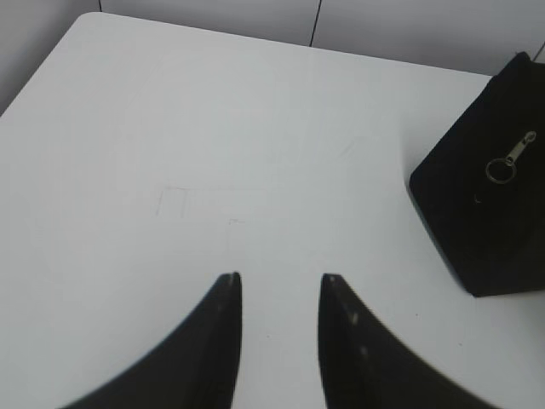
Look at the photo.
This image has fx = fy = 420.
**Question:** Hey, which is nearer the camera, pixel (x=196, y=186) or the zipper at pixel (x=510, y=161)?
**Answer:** the zipper at pixel (x=510, y=161)

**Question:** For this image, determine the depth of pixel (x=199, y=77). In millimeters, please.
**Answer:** 629 millimeters

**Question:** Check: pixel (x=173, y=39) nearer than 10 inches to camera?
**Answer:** no

